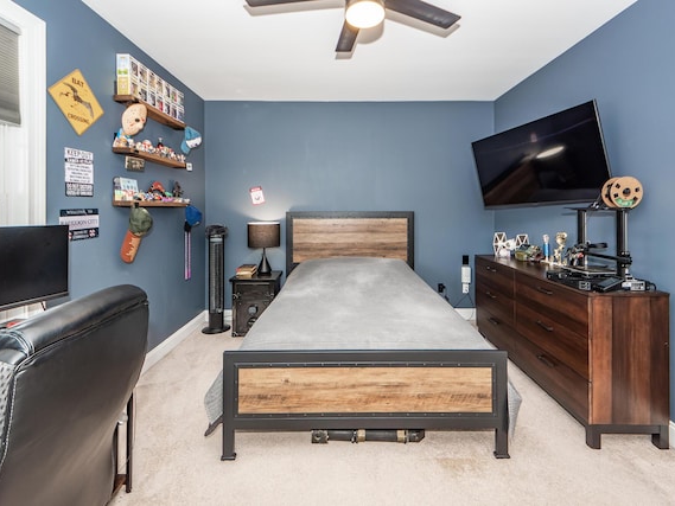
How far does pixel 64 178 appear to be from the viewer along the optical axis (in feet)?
7.45

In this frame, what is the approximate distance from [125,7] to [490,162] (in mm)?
3200

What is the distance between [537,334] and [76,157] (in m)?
3.27

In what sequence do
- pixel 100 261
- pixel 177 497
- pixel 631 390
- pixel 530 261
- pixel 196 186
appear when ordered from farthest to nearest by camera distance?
pixel 196 186 > pixel 530 261 > pixel 100 261 > pixel 631 390 > pixel 177 497

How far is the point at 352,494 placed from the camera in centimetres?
173

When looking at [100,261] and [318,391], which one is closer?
[318,391]

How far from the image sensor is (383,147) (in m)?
4.39

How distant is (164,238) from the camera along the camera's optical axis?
11.5 feet

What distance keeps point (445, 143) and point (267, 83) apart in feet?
6.90

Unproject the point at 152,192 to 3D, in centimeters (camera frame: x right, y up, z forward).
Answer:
(-155, 50, 315)

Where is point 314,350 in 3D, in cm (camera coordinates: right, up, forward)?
(-12, -50, 195)

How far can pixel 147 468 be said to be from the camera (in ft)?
6.28

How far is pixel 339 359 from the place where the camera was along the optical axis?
192cm

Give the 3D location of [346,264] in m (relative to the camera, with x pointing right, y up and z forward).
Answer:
(0.09, -0.12, 3.71)

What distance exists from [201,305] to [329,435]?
2843mm

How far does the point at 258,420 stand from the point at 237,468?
0.26 m

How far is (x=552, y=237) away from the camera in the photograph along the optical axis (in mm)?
3351

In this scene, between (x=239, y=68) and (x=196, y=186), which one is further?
(x=196, y=186)

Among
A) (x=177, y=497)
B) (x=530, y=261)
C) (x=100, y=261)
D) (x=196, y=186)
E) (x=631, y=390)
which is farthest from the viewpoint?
(x=196, y=186)

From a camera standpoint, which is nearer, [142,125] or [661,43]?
[661,43]

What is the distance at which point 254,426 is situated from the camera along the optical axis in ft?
6.29

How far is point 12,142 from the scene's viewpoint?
6.60ft

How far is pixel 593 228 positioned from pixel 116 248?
3.52m
